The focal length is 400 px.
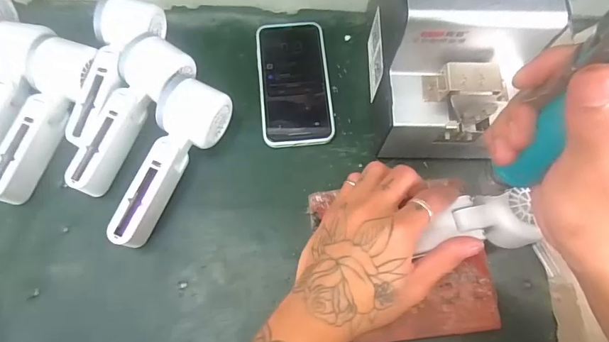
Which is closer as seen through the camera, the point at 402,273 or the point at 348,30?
the point at 402,273

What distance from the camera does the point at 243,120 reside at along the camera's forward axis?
422 millimetres

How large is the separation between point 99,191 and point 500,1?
389 mm

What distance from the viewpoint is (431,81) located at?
1.161 ft

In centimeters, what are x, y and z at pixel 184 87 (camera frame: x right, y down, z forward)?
(-11.4, -7.9, 38.2)

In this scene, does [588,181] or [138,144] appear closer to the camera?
[588,181]

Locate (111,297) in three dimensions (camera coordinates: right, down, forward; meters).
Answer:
(-0.176, 0.115, 0.369)

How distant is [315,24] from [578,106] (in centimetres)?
32.8

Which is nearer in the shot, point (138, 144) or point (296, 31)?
point (138, 144)

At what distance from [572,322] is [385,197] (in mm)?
225

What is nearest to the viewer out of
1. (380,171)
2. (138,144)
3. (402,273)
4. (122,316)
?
(402,273)

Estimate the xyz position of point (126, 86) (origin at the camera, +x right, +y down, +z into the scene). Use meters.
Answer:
(-0.176, -0.083, 0.400)

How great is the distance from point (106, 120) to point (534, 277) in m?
0.43

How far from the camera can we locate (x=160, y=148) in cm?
37.0

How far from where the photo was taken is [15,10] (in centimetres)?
45.0

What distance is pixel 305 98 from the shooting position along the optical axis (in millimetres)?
430

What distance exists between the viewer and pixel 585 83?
178mm

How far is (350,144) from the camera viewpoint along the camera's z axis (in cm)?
42.3

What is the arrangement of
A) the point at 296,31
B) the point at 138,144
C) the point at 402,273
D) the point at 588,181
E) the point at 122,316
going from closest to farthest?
the point at 588,181
the point at 402,273
the point at 122,316
the point at 138,144
the point at 296,31

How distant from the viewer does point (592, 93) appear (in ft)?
0.58

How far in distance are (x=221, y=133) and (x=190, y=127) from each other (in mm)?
36

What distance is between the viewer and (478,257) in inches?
13.61

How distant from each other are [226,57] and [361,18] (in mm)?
161
